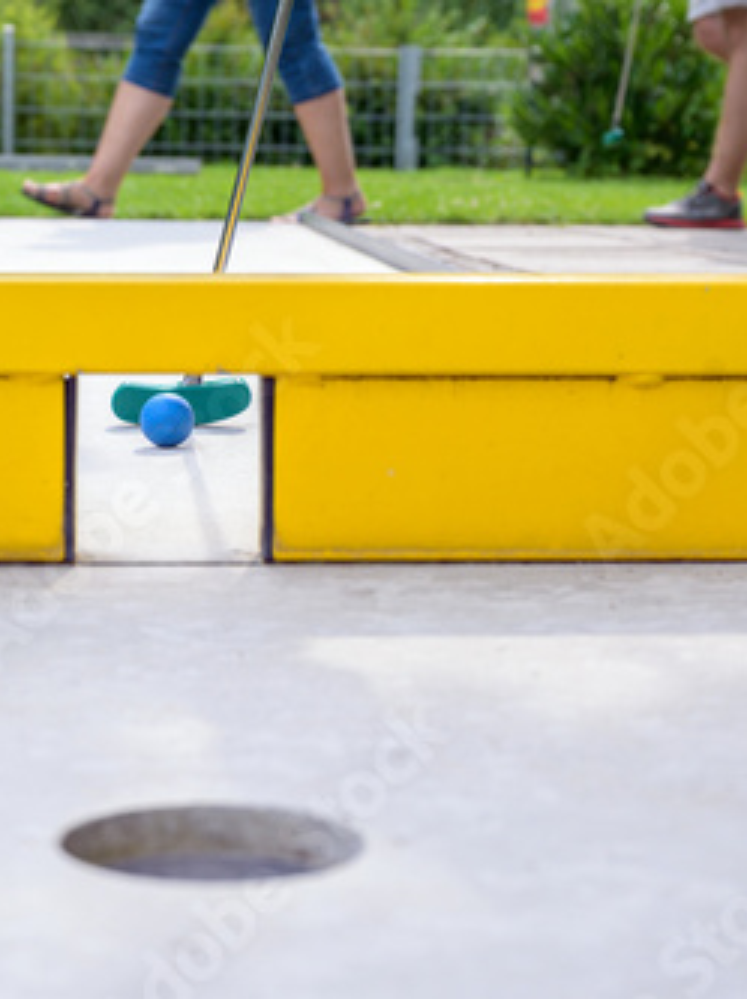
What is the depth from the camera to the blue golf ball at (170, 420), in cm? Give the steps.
Opposite edges: (138, 420), (194, 420)
True size across the view ~ 7.8 cm
Size in the image = 194 - 138 = 56 px
Focal length ~ 1860 px
Depth = focal length * true size / size in the image = 1860 * 7.8 / 56 = 259.1 cm
